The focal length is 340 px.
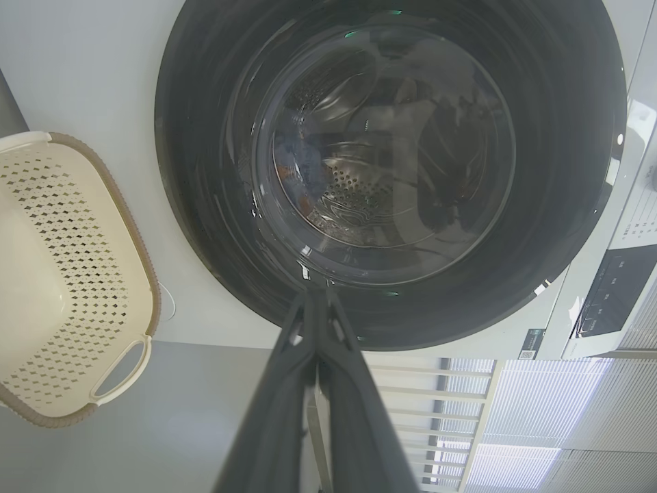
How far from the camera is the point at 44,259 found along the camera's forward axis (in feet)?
1.462

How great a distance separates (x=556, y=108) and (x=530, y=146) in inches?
1.57

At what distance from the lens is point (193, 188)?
36.6 centimetres

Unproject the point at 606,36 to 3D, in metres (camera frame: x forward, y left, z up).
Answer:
(0.246, -0.217, 0.164)

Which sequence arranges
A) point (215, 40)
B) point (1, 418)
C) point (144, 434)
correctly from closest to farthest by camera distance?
point (215, 40) → point (1, 418) → point (144, 434)

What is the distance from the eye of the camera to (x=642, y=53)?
0.273 meters

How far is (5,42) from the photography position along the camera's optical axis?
1.133 feet

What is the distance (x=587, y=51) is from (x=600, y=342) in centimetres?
40.3

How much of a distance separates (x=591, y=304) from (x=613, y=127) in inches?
9.98

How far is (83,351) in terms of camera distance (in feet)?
1.421

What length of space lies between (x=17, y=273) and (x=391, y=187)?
490 millimetres

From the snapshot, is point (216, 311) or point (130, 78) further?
point (216, 311)

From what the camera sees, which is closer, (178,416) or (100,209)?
(100,209)

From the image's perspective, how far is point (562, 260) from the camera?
13.65 inches

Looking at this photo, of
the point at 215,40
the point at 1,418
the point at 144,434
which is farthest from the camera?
the point at 144,434

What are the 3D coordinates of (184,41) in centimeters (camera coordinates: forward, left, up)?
(29.3, 13.2, 18.8)

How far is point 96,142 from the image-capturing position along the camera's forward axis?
39.4cm

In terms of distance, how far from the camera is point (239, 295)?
1.412 ft

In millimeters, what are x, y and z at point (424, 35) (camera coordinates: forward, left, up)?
(295, -88, 192)

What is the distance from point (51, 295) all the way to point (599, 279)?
0.733m

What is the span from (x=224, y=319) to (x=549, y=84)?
50.0 centimetres

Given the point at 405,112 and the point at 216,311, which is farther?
the point at 216,311

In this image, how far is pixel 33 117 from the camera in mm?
392
